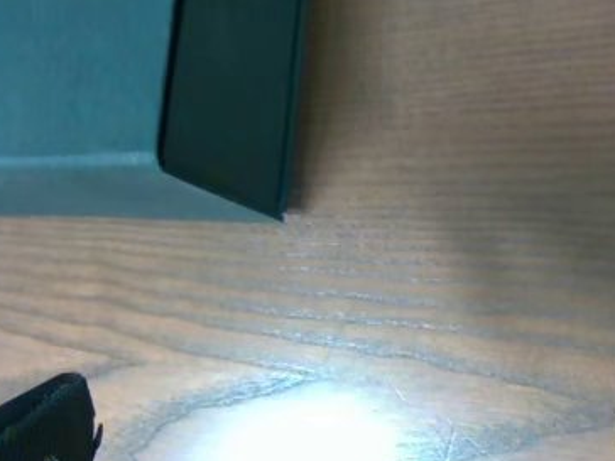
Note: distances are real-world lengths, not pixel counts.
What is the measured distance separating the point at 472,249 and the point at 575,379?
0.055 m

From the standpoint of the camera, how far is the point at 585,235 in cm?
18.3

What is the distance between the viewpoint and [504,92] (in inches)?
7.90

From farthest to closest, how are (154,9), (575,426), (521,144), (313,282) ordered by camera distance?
(313,282)
(521,144)
(575,426)
(154,9)

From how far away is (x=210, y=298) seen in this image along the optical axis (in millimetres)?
232

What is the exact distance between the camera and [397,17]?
22.1cm

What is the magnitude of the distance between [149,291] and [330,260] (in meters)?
0.083

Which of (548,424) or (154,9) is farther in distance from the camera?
(548,424)

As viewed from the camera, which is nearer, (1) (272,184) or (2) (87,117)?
(2) (87,117)

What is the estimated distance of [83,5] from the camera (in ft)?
0.524

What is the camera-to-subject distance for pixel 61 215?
0.267 m

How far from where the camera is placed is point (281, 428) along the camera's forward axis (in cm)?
21.2

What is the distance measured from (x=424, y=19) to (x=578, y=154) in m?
0.082

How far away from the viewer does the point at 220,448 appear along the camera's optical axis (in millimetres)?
220

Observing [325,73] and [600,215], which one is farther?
[325,73]

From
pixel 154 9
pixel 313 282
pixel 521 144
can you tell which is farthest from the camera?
pixel 313 282

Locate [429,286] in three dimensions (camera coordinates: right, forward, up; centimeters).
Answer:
(4.5, 20.0, -2.0)

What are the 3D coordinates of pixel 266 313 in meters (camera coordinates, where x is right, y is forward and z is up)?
(-0.016, 0.222, -0.033)

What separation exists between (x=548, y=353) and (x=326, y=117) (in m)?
0.123

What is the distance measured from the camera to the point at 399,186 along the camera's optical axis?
0.688ft

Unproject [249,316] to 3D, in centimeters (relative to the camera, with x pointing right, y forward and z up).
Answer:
(-2.3, 22.4, -3.5)

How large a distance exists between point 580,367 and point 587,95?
0.316 ft

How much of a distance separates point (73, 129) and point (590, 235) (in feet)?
0.546
